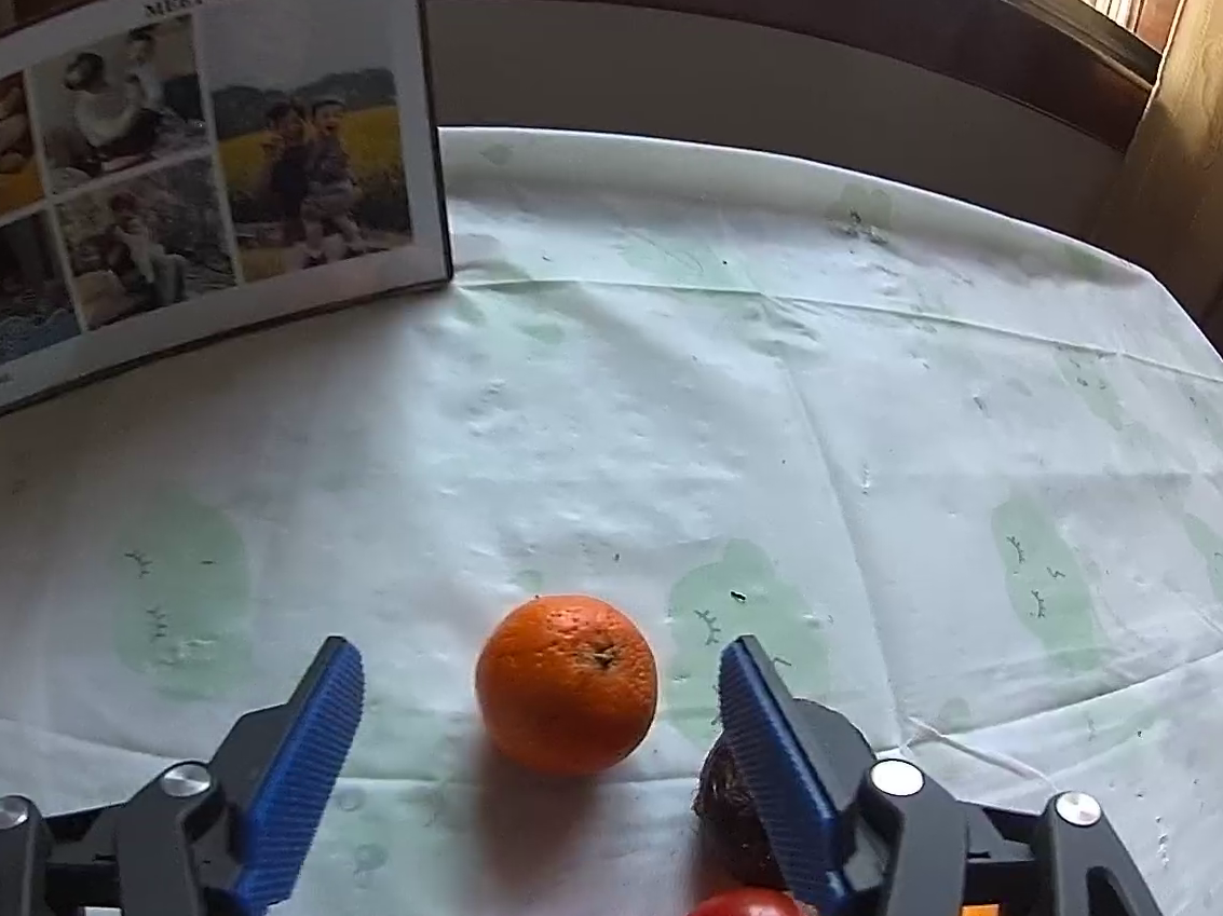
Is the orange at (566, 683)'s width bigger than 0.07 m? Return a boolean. False
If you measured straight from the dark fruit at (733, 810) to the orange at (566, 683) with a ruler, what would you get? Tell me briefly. The distance is about 0.045 m.
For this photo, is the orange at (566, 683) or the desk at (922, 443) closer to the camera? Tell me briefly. The orange.
